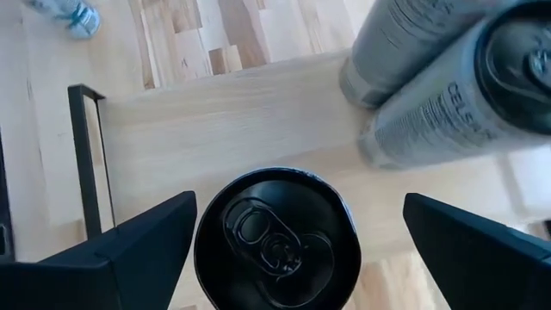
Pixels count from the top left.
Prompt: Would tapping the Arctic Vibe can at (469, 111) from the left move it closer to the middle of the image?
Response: No

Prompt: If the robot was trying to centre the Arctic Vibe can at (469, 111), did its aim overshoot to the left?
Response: Yes

